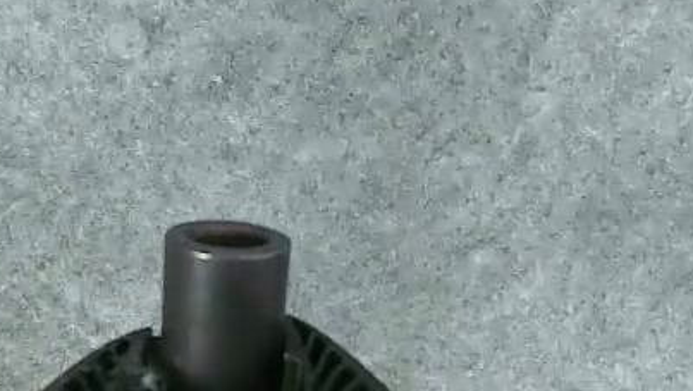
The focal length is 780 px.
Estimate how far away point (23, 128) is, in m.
0.229
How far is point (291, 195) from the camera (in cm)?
23.0
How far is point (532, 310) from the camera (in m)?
0.234
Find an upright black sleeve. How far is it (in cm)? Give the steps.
Location: (222, 333)
Edge pixels: (158, 345), (282, 352)
Span in pixels = sqrt((282 - 158)^2 + (352 - 345)^2) = 124 px
Real span ≈ 1.9 cm
Distance from the camera = focal length * real span / span in pixels = 780 * 1.9 / 124 = 12.0 cm
